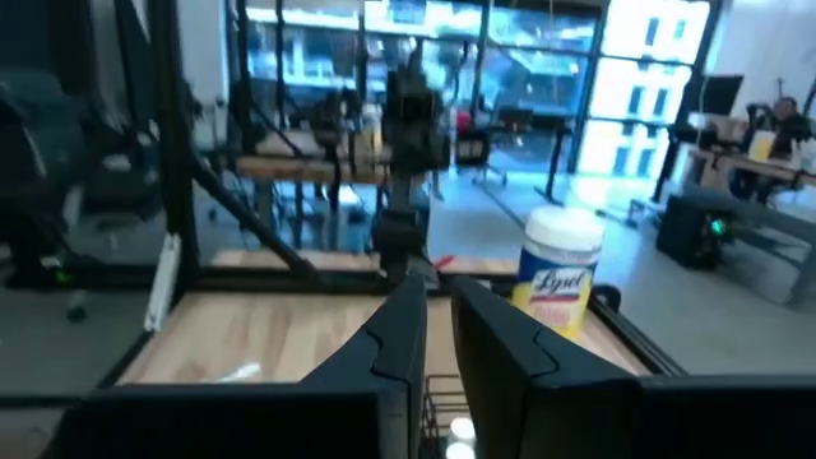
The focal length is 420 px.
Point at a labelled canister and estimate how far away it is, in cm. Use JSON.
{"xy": [562, 230], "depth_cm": 55.5}
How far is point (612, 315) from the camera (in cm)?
72.1
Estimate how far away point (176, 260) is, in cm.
66.0
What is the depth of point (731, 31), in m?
4.266
